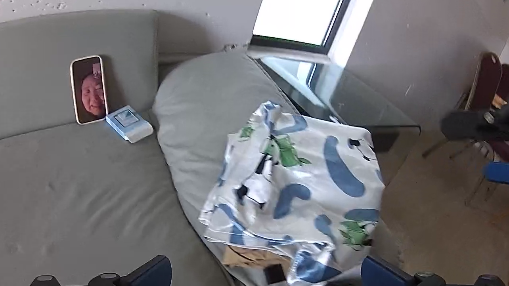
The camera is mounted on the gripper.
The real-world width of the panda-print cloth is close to 248 mm.
